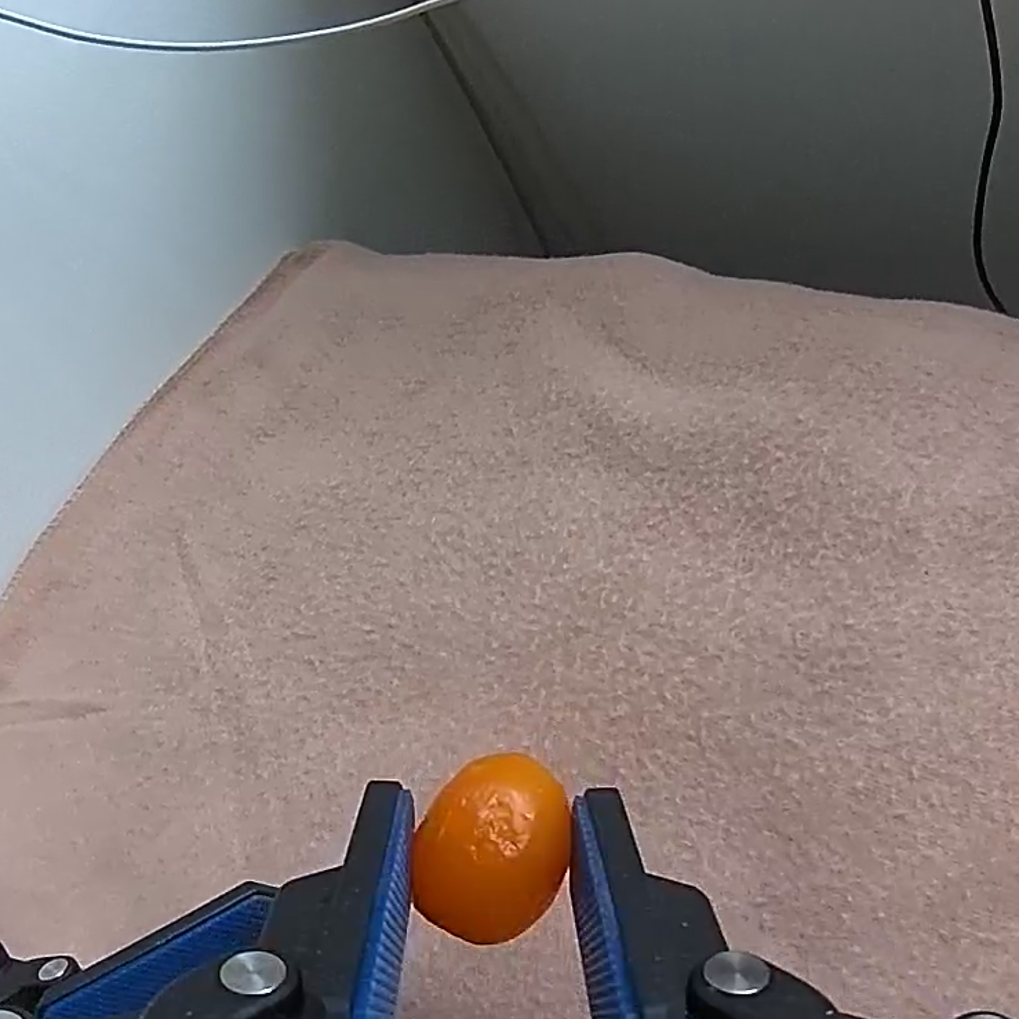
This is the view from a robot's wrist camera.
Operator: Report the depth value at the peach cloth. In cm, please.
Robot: 15.0
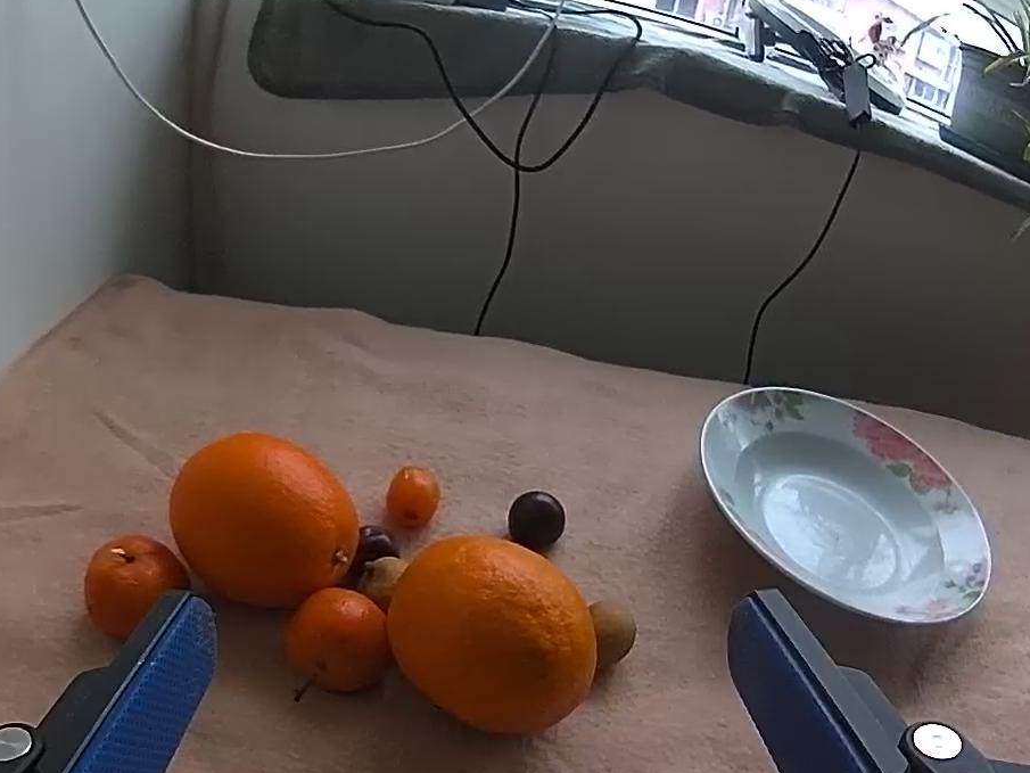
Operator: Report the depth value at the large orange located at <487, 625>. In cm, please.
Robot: 19.6
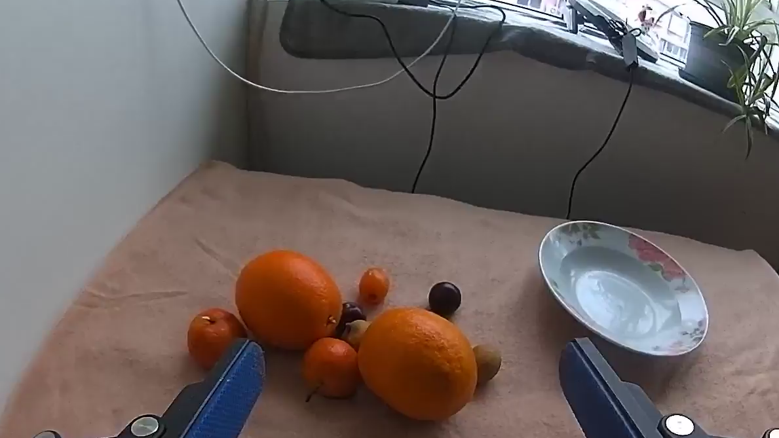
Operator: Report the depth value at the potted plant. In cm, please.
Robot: 43.8
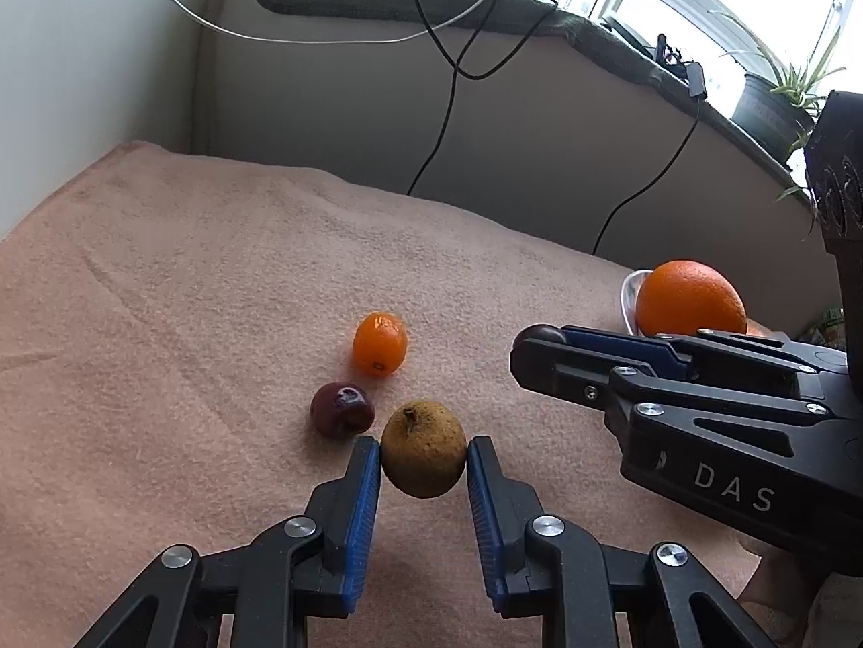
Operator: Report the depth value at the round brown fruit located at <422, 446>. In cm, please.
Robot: 11.3
